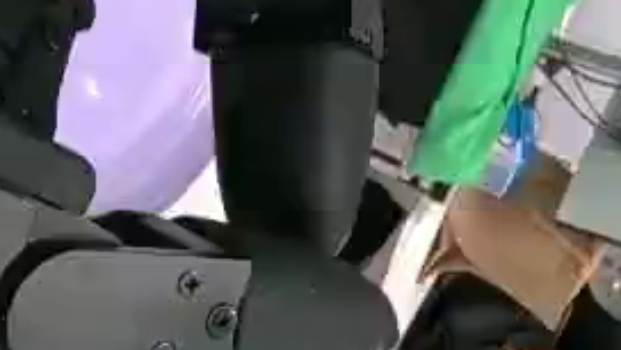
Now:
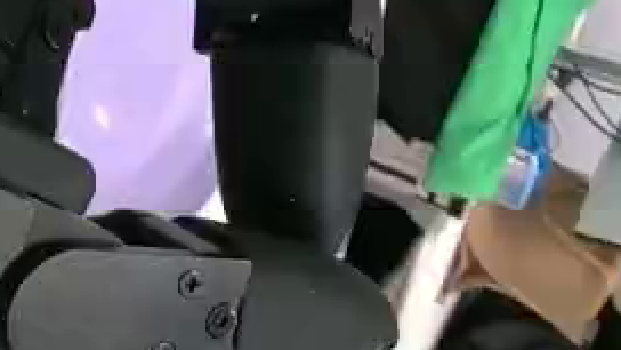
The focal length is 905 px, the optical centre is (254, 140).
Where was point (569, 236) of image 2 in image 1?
[549, 224]
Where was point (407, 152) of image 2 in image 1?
[393, 135]
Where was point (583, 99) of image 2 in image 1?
[570, 89]
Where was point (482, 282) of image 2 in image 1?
[461, 265]
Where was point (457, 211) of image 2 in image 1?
[440, 195]
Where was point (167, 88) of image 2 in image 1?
[159, 65]
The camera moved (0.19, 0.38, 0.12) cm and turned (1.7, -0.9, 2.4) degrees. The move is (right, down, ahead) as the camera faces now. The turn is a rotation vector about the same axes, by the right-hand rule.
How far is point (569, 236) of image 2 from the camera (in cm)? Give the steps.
Match in image 1: (549, 224)
Lens distortion: small
Corrected for the turn = (549, 224) rotated by (-1.7, 0.9, -2.4) degrees = (570, 239)
Disparity in y = 239 - 236 = 3 px, too small to triangulate
Estimated depth ~ 134.3 cm
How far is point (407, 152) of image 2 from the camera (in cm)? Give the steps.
Match in image 1: (393, 135)
Lens distortion: small
Corrected for the turn = (393, 135) rotated by (-1.7, 0.9, -2.4) degrees = (408, 156)
Disparity in y = 156 - 152 = 4 px, too small to triangulate
Estimated depth ~ 103.0 cm
